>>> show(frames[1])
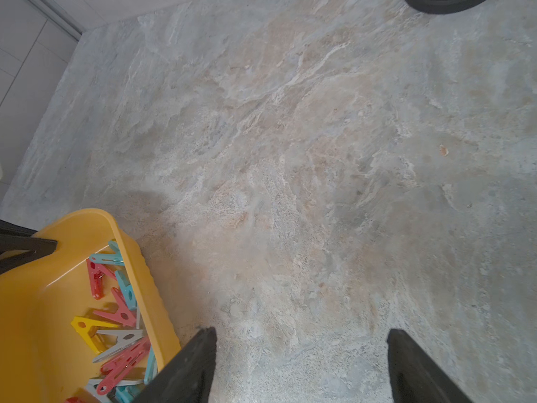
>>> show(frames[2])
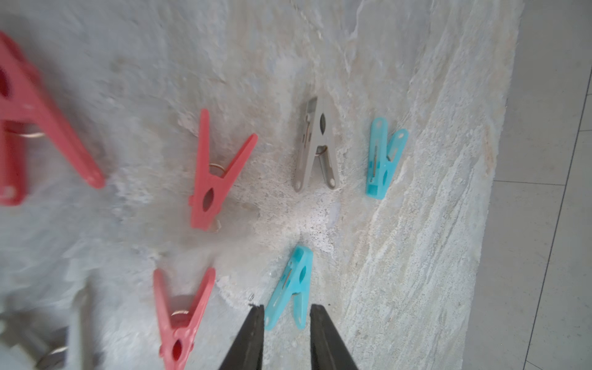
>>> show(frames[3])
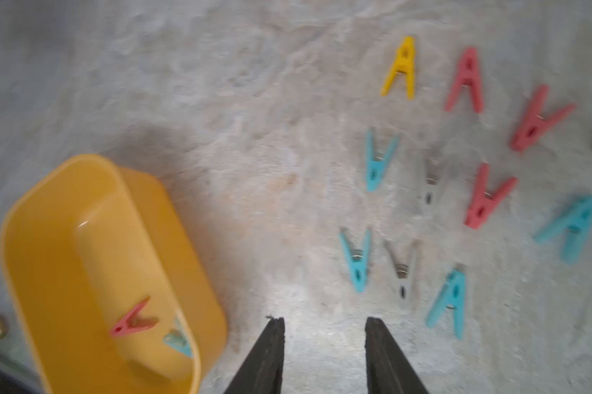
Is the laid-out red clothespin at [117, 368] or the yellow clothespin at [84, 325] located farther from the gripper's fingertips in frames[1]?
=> yellow clothespin
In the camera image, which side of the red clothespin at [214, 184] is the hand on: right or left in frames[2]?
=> right
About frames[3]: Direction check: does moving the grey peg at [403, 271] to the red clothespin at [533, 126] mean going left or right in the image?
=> right
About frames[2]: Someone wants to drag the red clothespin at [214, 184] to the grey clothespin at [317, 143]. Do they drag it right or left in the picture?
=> right
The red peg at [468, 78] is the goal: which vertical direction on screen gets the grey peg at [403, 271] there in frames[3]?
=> up
